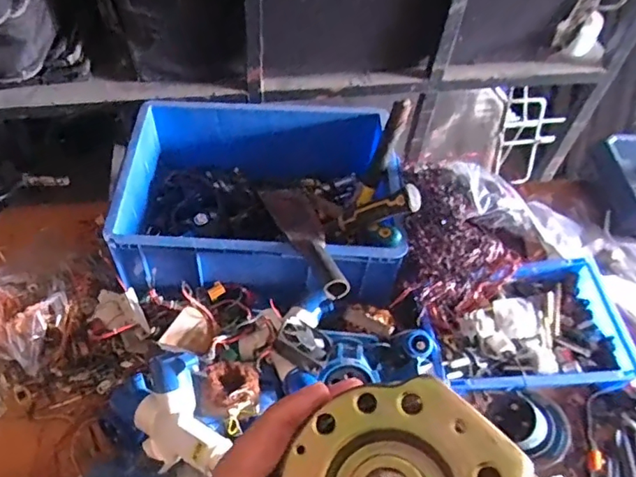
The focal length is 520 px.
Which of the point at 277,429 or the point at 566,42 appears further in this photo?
the point at 566,42

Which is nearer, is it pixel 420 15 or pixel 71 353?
pixel 71 353

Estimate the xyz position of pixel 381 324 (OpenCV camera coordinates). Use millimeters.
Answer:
(102, 143, 880)

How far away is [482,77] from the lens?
3.838ft

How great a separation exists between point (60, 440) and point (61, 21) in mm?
835

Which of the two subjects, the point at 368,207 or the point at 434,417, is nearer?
the point at 434,417

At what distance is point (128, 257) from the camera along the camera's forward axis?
2.782 ft

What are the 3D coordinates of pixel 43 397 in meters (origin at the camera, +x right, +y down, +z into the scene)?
(-0.456, 0.265, 0.815)

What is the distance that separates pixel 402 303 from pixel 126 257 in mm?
473

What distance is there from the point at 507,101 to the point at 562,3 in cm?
42.4

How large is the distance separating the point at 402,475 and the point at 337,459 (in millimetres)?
23

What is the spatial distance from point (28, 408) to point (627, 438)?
0.964 meters

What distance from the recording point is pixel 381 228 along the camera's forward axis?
0.865 meters

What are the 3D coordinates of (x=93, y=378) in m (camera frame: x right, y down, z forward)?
(-0.379, 0.237, 0.839)

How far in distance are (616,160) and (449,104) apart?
1.507ft

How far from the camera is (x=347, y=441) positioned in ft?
0.616

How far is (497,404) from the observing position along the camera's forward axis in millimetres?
811

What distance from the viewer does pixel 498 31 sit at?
1.117m

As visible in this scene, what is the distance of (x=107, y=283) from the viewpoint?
0.926 metres

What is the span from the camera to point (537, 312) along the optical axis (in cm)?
92.5

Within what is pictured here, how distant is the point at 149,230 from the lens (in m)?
1.012

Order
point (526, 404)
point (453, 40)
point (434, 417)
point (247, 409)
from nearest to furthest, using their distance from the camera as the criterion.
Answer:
1. point (434, 417)
2. point (247, 409)
3. point (526, 404)
4. point (453, 40)

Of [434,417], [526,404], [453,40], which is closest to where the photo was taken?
[434,417]
